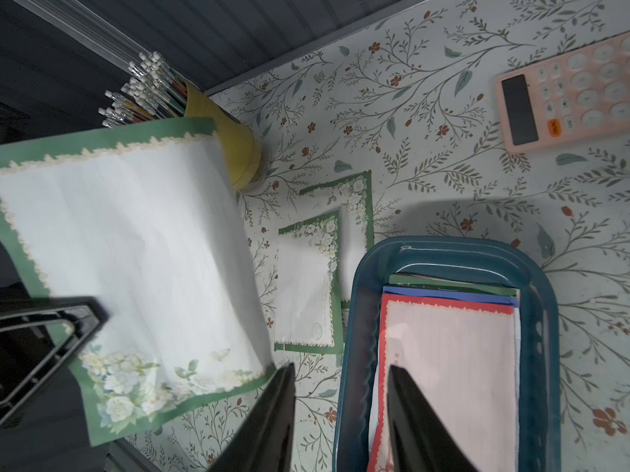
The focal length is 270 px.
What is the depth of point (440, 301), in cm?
27.3
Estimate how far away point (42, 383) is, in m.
0.14
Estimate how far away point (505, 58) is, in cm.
30.4
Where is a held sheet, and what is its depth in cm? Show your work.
Location: (133, 245)
Endpoints: (87, 131), (167, 421)
Size in pixels = √((167 - 87)² + (421 - 131)²) = 301 px
Real size ≈ 15.8 cm
Depth = focal length · real size / size in pixels = 270 · 15.8 / 301 = 14.2 cm
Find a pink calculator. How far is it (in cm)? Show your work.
Location: (604, 85)
Endpoints: (586, 46), (610, 133)
Size in pixels = √((610 - 586)² + (133 - 46)²) = 90 px
Real size ≈ 8.7 cm
Depth = focal length · real size / size in pixels = 270 · 8.7 / 90 = 26.1 cm
